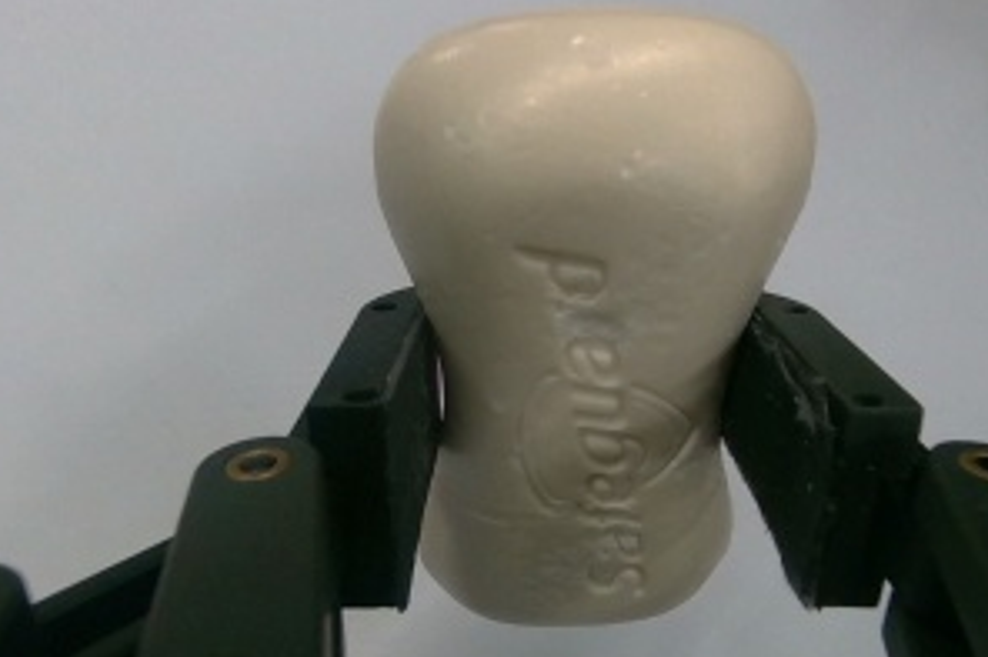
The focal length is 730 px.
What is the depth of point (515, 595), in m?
0.104
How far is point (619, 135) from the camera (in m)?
0.079
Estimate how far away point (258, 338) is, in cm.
20.7
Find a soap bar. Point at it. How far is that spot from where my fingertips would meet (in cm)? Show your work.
Where the fingertips would meet: pixel (569, 332), depth ~ 10.8 cm
Soap bar: pixel (592, 135), depth ~ 7.9 cm
Ahead = object depth - fingertip depth = 7.9 - 10.8 = -2.9 cm
Right of the fingertips ~ 0.1 cm
Down from the fingertips ~ -2.0 cm
Distance = sqrt(ahead**2 + right**2 + down**2) = sqrt((-2.9)**2 + 0.1**2 + (-2.0)**2) = 3.5 cm
